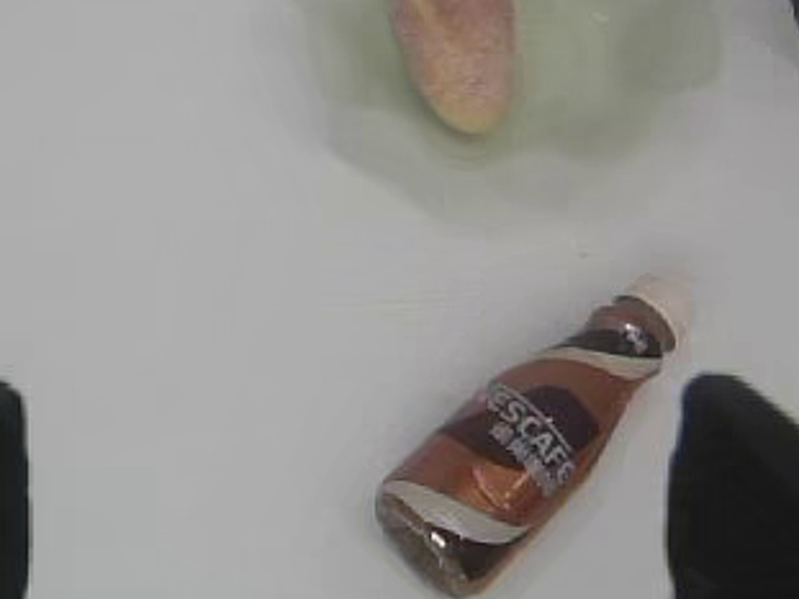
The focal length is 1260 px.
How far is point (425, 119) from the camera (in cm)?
66.0
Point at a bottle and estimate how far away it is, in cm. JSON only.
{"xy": [466, 500], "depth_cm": 49.7}
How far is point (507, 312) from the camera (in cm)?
60.3
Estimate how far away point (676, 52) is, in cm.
63.9
